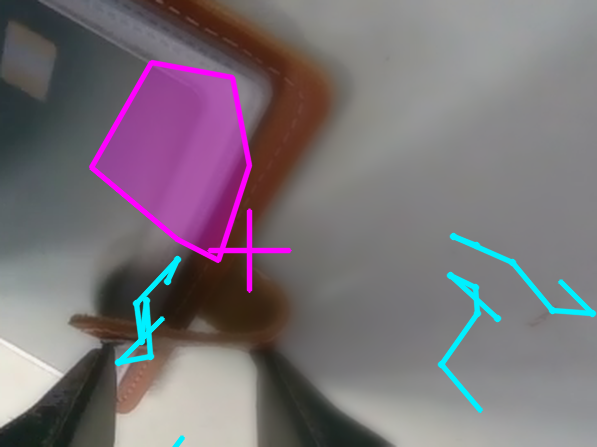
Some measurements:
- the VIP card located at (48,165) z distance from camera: 5 inches
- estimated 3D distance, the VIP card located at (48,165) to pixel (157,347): 2 inches
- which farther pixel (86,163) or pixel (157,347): pixel (157,347)
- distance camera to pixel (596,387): 5 inches
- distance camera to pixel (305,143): 4 inches
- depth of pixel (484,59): 4 inches
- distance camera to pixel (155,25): 4 inches
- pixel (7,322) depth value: 6 inches
